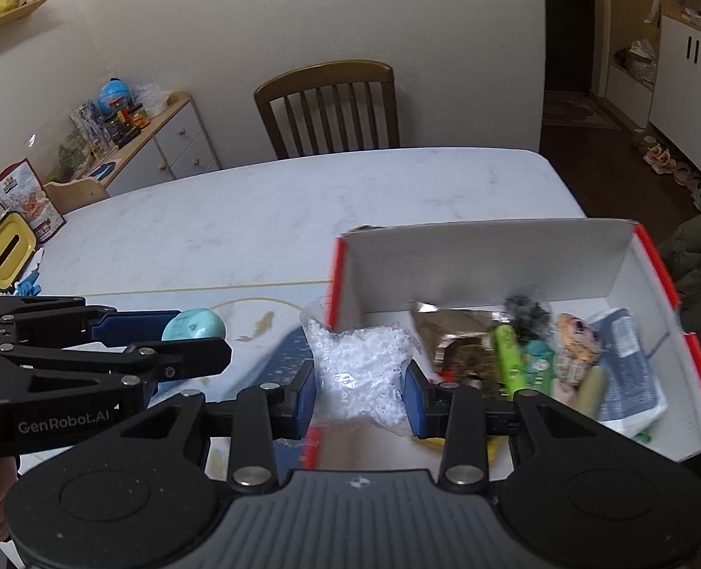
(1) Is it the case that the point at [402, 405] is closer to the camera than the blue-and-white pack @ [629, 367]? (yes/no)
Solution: Yes.
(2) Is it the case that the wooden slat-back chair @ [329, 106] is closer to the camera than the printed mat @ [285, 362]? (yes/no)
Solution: No.
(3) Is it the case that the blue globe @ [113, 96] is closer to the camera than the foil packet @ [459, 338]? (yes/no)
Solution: No.
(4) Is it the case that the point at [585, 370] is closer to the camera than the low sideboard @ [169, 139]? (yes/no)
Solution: Yes.
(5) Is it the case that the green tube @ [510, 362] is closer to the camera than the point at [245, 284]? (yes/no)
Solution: Yes.
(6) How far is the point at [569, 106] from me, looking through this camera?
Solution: I'd estimate 211.6 cm.
